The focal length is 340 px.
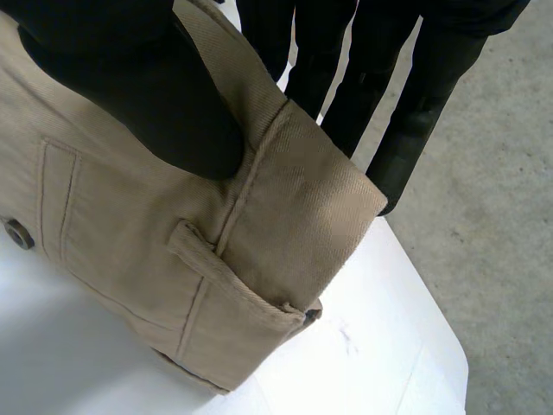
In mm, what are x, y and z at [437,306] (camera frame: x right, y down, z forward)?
(350, 217, 722)

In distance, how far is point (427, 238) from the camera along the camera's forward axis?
2.348 feet

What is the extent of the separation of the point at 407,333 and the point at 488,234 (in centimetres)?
27.4

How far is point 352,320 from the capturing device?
440 millimetres

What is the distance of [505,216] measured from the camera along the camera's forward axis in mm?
634

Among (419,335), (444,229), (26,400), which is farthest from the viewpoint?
(444,229)

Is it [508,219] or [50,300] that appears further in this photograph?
[508,219]

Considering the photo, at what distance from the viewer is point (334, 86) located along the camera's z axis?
2.556ft

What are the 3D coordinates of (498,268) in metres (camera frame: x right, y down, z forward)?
(0.434, 0.123, 0.652)

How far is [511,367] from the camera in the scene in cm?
66.2

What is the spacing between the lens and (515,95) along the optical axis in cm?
60.1

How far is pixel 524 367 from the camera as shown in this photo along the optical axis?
0.650m

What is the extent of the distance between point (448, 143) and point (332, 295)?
429mm

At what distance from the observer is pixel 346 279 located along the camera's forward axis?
48.3cm

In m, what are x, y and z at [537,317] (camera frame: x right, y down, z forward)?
(0.492, 0.210, 0.627)

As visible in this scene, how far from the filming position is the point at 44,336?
0.198 m

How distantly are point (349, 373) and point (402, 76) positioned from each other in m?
0.581

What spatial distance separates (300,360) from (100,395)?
0.625ft

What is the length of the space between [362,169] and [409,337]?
37.3 centimetres

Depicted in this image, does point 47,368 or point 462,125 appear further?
point 462,125

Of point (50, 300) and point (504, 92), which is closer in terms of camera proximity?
point (50, 300)

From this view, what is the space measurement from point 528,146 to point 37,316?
2.419ft

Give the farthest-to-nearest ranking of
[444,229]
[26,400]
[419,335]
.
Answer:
[444,229]
[419,335]
[26,400]
